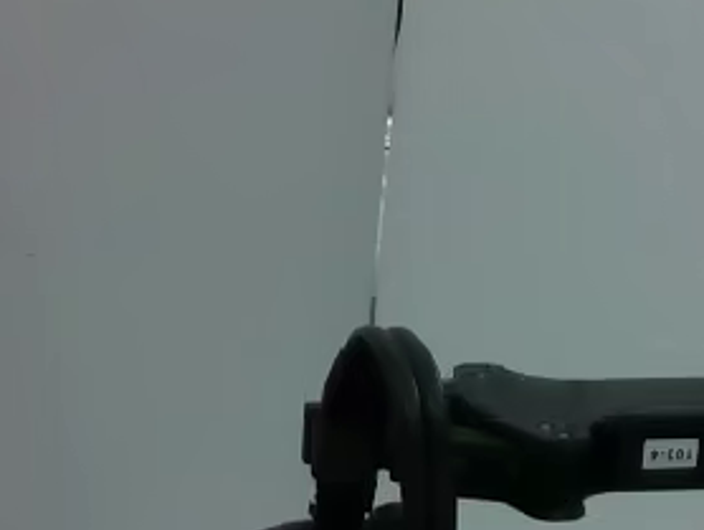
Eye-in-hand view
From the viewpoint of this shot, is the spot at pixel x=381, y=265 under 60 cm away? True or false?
False.
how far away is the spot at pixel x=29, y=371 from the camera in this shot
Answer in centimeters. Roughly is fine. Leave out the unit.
68
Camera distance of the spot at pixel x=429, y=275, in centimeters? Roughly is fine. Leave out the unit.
95
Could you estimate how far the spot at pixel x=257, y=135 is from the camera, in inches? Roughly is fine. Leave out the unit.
33
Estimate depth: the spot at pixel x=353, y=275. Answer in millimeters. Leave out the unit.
931
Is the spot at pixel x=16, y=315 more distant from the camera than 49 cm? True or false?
True.
